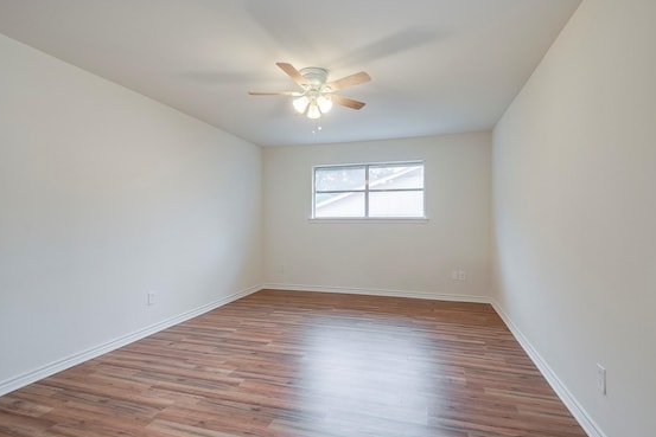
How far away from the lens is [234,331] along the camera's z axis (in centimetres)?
342

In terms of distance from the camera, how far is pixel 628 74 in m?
1.41

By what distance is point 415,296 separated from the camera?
15.8 feet

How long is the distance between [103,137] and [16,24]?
94 centimetres

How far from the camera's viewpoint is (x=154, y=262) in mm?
3407

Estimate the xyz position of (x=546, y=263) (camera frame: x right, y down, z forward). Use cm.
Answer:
(162, 34, 237)

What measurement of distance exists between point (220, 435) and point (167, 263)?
89.6 inches

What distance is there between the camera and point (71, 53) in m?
2.45

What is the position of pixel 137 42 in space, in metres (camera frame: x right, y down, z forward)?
(-1.33, -1.23, 2.29)

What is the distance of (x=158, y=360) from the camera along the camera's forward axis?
270cm

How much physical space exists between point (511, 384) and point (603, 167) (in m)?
1.59

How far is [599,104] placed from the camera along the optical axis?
1634mm

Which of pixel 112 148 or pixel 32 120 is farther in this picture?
pixel 112 148

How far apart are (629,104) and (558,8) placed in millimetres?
866

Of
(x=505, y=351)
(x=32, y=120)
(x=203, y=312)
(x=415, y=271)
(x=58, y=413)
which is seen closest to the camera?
(x=58, y=413)

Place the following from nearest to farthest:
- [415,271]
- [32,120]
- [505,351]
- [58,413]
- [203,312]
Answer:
[58,413], [32,120], [505,351], [203,312], [415,271]

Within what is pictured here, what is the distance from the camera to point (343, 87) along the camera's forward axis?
2.47 meters

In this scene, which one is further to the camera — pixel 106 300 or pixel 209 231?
pixel 209 231

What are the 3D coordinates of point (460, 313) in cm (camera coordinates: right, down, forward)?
(167, 120, 403)

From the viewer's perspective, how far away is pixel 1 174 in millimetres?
2195

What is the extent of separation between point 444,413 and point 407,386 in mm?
354

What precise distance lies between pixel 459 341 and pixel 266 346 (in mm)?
1846
